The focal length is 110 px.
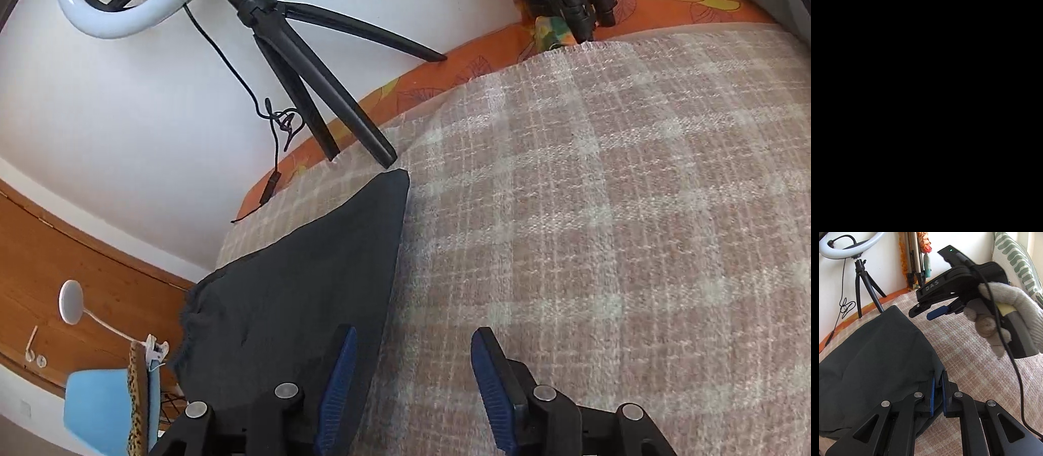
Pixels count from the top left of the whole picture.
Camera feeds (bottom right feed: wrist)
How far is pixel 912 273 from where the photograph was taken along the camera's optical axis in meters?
0.337

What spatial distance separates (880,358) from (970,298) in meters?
0.184

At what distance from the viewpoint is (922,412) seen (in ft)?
0.205

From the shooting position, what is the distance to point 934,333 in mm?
226

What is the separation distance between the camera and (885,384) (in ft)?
0.518

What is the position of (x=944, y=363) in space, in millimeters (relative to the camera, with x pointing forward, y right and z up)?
(184, 23, -34)

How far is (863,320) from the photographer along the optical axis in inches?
11.33

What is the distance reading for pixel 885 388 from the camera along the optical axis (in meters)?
0.154

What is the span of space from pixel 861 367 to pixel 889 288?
1.134 feet

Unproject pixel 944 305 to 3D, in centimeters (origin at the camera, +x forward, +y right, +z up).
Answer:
(28.9, 3.9, 11.3)

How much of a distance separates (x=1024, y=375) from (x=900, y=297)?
0.413 meters

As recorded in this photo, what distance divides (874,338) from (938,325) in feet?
0.496

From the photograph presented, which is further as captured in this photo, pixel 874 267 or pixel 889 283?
pixel 889 283

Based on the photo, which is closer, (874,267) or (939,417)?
(939,417)

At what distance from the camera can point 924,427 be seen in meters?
0.113

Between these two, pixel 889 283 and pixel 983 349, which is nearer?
pixel 983 349

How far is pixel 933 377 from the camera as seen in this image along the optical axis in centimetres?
10.8
